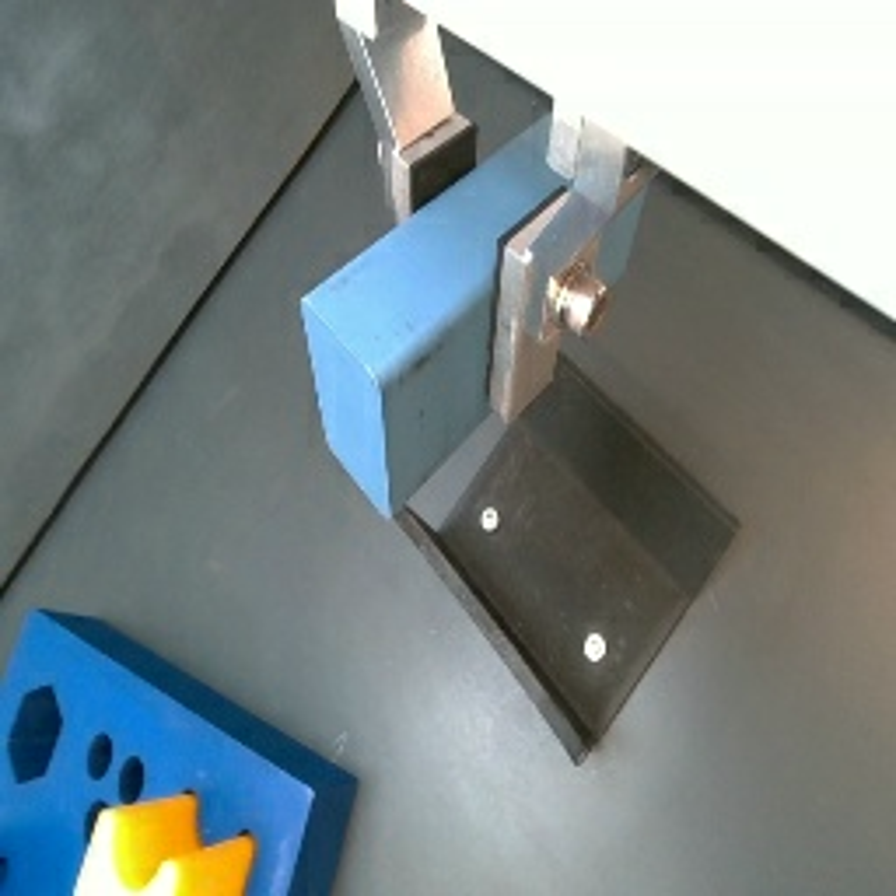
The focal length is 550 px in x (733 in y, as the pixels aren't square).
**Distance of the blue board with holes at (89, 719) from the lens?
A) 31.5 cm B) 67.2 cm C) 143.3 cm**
A

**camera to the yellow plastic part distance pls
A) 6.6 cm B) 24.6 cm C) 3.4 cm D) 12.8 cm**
B

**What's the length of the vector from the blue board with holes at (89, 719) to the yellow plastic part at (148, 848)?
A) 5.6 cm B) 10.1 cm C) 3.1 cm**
B

